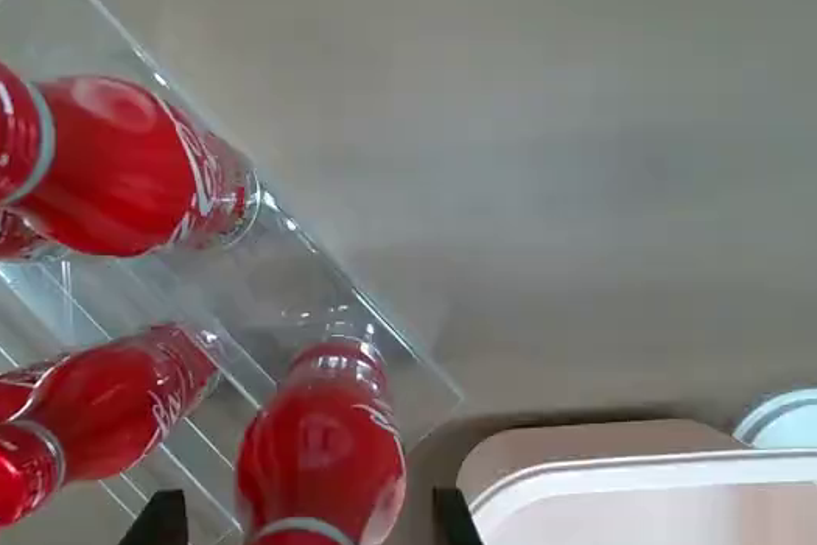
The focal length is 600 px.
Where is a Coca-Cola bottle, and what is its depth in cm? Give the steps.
Pixel: (114, 397)
Edge pixels: (37, 388), (111, 476)
Size in pixels = sqrt((111 - 37)^2 + (476 - 388)^2) = 115 px
Physical size ≈ 4.1 cm
Depth = focal length * physical size / size in pixels = 600 * 4.1 / 115 = 21.4 cm
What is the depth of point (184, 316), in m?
0.429
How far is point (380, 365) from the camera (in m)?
0.276
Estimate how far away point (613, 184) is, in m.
0.406
